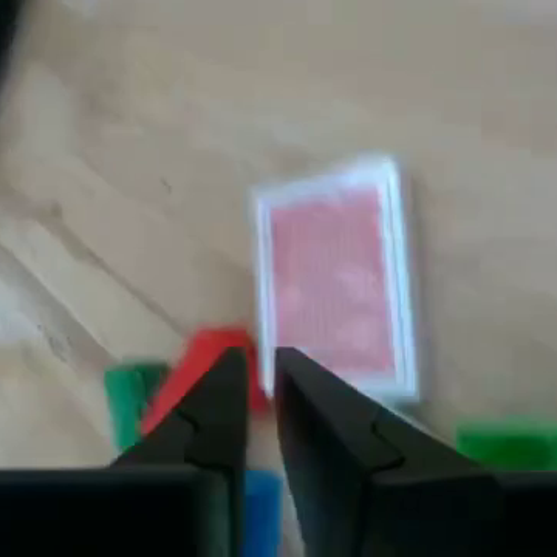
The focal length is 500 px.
Q: What is the remaining forward travel for the fingers to reach the green block at 135,379, in cm? Tell me briefly.
A: About 12.9 cm.
Q: For a straight-on approach to the green block at 135,379, what lateral and vertical repositioning does the gripper need first, in cm? Tell me briefly.
A: 5.0 cm to the left and 8.3 cm down.
